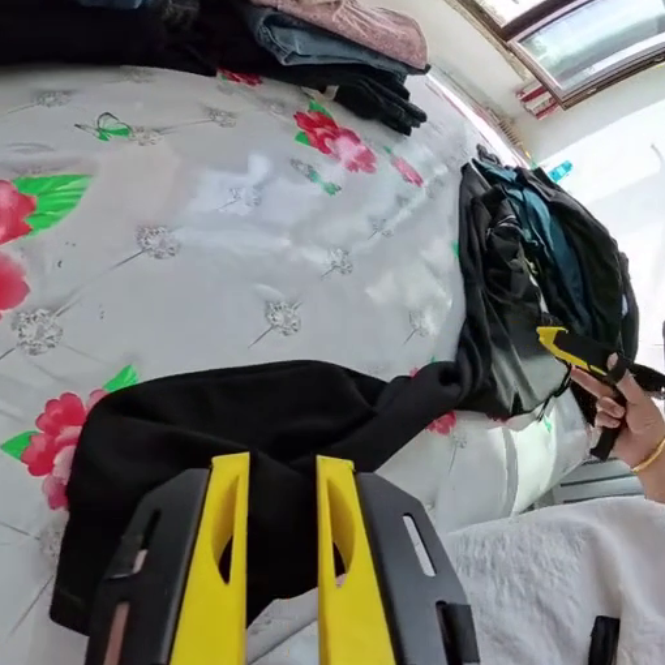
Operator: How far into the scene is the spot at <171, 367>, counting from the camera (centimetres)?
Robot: ~20.6 centimetres
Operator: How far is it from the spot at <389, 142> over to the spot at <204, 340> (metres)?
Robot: ~0.521 metres
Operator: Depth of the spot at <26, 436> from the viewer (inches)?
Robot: ~5.5 inches
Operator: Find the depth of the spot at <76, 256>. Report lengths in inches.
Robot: ~7.9 inches
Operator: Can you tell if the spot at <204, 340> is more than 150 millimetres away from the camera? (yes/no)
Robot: Yes
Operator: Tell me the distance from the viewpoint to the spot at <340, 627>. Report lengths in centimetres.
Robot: ~5.5 centimetres
